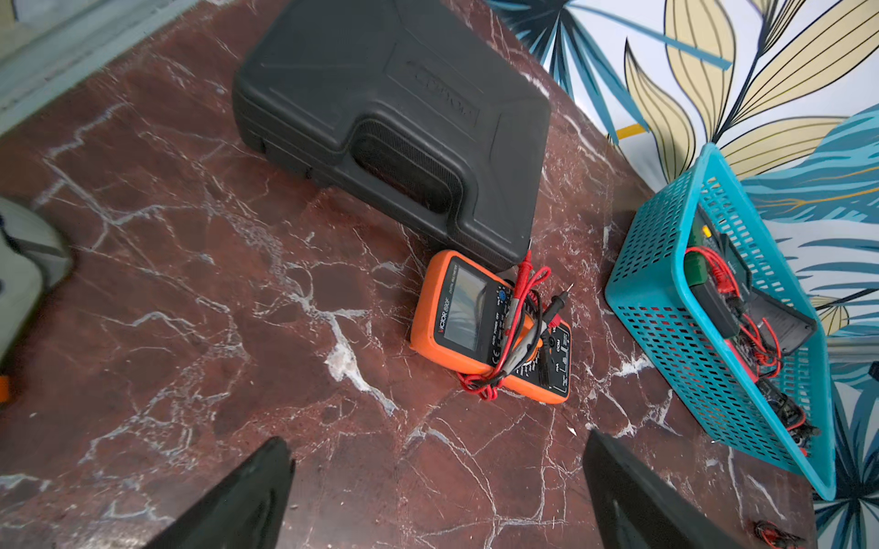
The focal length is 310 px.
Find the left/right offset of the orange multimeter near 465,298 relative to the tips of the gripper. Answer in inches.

0.8 in to the right

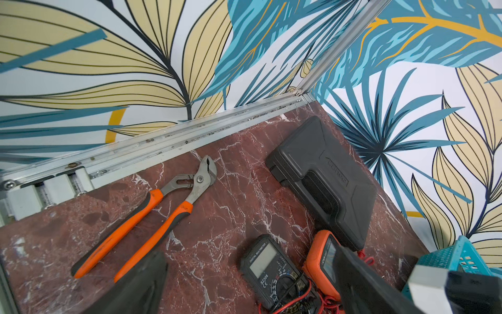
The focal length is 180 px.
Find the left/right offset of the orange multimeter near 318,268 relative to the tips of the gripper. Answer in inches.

4.2 in to the right

